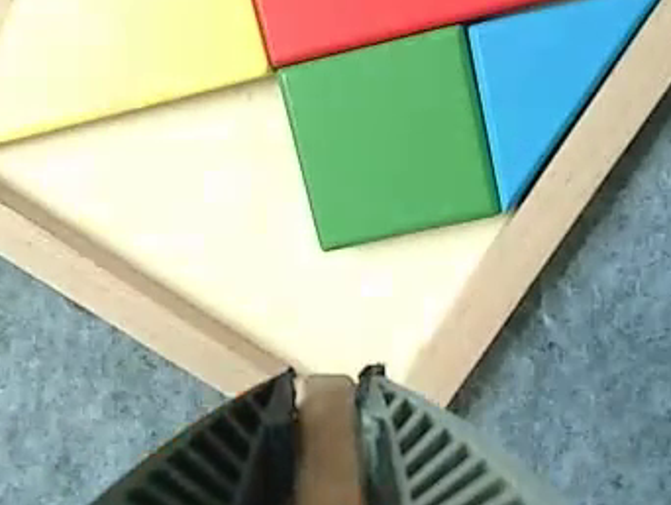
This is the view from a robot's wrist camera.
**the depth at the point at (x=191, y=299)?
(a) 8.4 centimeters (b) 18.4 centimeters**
b

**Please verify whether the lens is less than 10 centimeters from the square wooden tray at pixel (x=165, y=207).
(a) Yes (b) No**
b

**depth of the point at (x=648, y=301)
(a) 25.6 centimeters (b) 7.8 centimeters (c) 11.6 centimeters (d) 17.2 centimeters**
d

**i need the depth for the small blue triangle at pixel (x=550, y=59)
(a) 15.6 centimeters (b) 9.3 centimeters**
a

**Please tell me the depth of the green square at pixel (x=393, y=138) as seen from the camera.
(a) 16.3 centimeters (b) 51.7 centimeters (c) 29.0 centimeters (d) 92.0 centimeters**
a

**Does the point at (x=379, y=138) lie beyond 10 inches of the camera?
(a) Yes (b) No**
b

